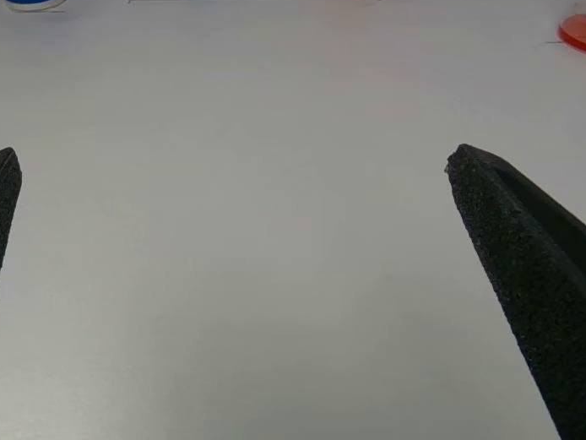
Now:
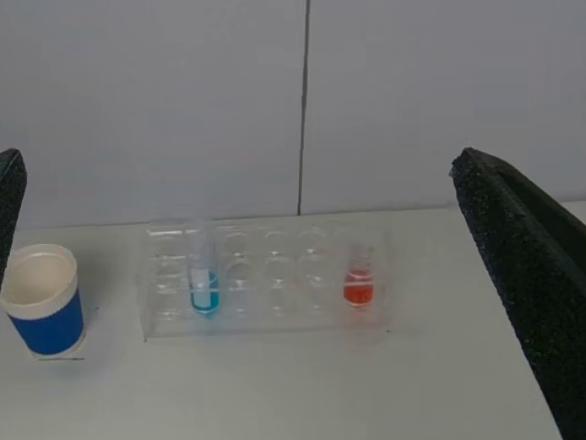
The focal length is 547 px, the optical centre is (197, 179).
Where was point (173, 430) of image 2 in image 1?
[154, 45]
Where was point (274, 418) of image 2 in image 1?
[259, 37]
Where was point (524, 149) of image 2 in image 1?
out of view
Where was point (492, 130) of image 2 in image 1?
out of view
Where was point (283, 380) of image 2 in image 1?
[270, 17]
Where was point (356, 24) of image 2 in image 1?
out of view
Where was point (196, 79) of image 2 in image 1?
out of view
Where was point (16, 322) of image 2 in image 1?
out of view
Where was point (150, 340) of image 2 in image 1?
out of view
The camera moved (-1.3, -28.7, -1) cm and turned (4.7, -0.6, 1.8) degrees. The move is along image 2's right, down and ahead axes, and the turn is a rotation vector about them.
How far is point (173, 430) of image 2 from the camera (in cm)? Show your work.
Same point in image 1: (154, 45)
Lens distortion: small
With the camera's turn undone = (154, 45) rotated by (-4.7, 0.6, -1.8) degrees = (157, 93)
Shift in y = 93 - 430 = -337 px
Pixels from centre = 93 - 179 = -86 px
Depth = (focal length × move down - pixels from centre × move ahead) / shift = (547 × (-28.7) - (-86) × (-1)) / (-337) = (-15698.9 - 86) / (-337) = -15784.9 / (-337) = 46.8 cm
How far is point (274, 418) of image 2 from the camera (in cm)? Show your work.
Same point in image 1: (259, 37)
Lens distortion: small
With the camera's turn undone = (259, 37) rotated by (-4.7, 0.6, -1.8) degrees = (260, 82)
Shift in y = 82 - 418 = -336 px
Pixels from centre = 82 - 179 = -97 px
Depth = (focal length × move down - pixels from centre × move ahead) / shift = (547 × (-28.7) - (-97) × (-1)) / (-336) = (-15698.9 - 97) / (-336) = -15795.9 / (-336) = 47.0 cm
